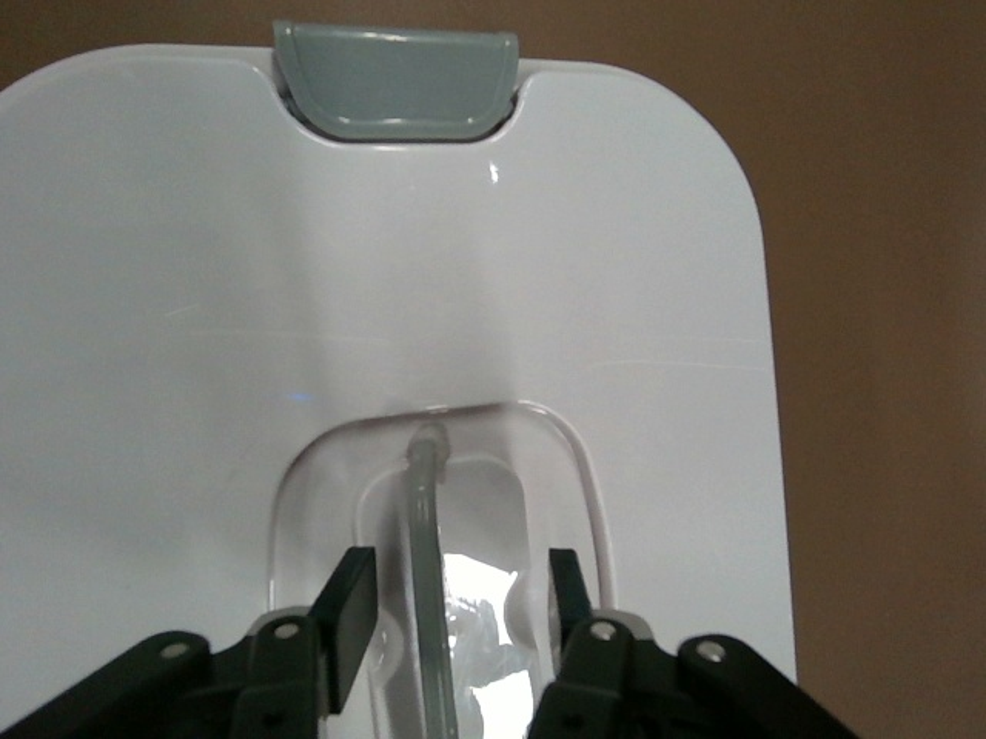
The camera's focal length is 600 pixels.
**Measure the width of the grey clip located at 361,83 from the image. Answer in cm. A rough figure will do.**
Approximately 3 centimetres.

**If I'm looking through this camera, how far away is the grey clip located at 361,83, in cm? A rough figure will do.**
Approximately 15 centimetres.

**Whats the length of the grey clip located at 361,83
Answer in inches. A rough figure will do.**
Approximately 2 inches.

